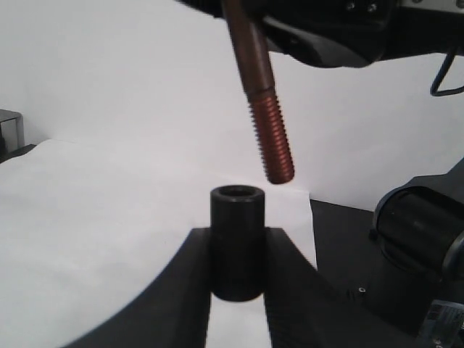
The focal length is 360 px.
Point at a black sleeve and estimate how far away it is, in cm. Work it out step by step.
Position in the image: (236, 214)
Endpoints: (237, 185), (237, 301)
Size in pixels = 301 - 185 = 116 px
Physical size ≈ 3.6 cm
Depth = focal length * physical size / size in pixels = 360 * 3.6 / 116 = 11.2 cm
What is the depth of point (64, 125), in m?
0.795
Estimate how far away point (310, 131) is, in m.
0.686
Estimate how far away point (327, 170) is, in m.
0.711
